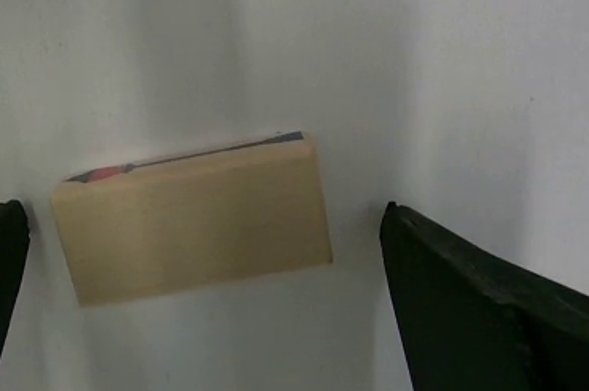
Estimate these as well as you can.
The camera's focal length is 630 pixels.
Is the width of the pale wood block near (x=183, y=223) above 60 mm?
no
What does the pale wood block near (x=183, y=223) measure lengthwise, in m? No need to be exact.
That's around 0.06 m.
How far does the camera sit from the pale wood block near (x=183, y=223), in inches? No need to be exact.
5 in, roughly.
